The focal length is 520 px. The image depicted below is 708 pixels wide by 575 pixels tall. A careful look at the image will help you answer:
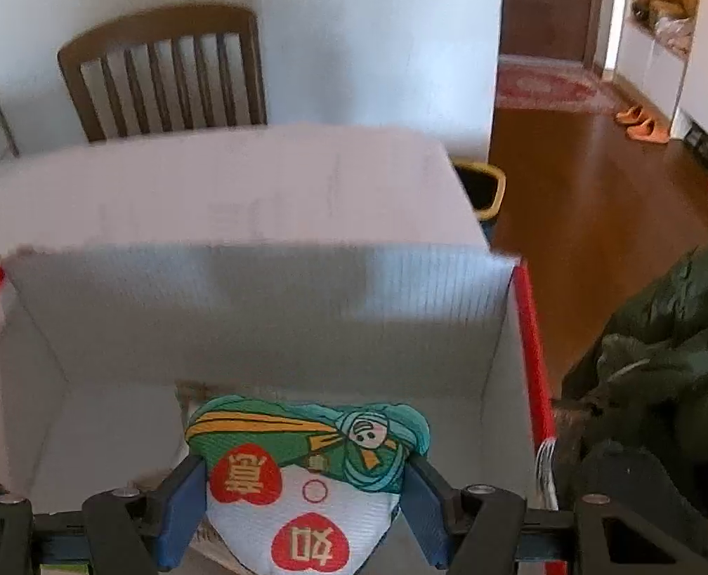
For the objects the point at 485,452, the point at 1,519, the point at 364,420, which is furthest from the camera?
the point at 485,452

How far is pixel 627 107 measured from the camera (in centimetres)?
232.6

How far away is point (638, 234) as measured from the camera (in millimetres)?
1629

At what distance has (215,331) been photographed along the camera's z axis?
287mm

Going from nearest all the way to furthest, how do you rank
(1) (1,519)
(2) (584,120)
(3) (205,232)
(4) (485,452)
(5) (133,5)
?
(1) (1,519), (4) (485,452), (3) (205,232), (5) (133,5), (2) (584,120)

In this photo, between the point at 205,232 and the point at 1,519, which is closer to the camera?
the point at 1,519

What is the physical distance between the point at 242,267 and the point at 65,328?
5.12 inches

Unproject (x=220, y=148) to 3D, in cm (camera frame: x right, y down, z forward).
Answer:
(-13.9, -15.0, 53.3)

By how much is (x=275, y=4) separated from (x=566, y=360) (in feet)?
3.636

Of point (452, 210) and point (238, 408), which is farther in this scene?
point (452, 210)

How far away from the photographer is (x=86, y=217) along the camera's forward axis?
0.461 metres

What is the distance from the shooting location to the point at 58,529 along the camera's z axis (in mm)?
73

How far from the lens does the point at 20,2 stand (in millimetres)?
957

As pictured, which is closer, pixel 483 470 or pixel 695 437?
pixel 483 470

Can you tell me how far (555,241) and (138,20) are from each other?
1.335 metres

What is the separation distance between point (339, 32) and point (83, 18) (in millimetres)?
617

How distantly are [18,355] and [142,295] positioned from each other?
9.0 centimetres

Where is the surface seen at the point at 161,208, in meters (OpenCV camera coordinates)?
(-0.177, -0.076, 0.461)

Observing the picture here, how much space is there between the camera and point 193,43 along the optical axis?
102.2cm

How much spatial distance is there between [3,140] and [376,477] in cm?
147.7

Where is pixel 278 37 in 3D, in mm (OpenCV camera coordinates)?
(-164, -591, 1128)

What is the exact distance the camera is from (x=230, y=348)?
29.5cm

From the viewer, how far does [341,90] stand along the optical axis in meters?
1.237
